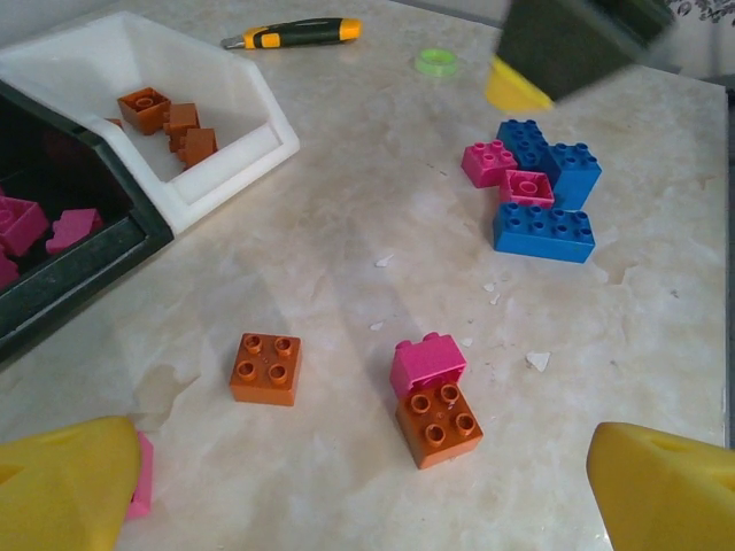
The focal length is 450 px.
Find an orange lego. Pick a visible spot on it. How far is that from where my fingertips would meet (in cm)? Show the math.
Where the fingertips would meet: at (363, 444), depth ~ 9.4 cm
Orange lego: at (267, 367), depth ~ 23.2 cm
Forward = object depth - fingertip depth = 23.2 - 9.4 = 13.8 cm
Right of the fingertips ~ -4.8 cm
Down from the fingertips ~ 1.1 cm
Distance = sqrt(forward**2 + right**2 + down**2) = sqrt(13.8**2 + (-4.8)**2 + 1.1**2) = 14.7 cm
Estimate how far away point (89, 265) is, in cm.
24.6
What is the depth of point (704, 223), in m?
0.35
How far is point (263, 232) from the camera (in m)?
0.32
